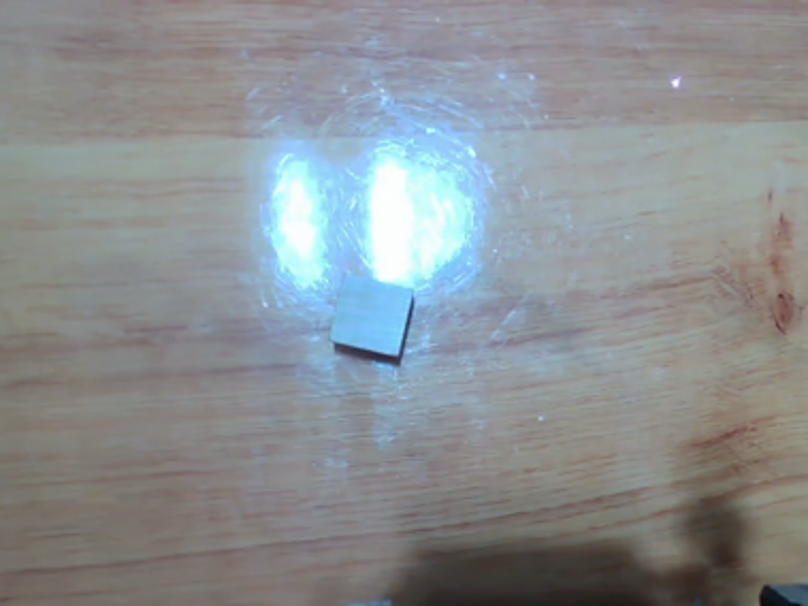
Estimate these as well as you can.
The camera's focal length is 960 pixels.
I'm about to grab the block located at (372, 319). How wide is it? Use a full sentence.
Measured across, the block located at (372, 319) comes to 2.9 cm.

Estimate the camera's range to the block located at (372, 319). Use a full sentence.
The distance between the lens and the block located at (372, 319) is 39.8 cm.

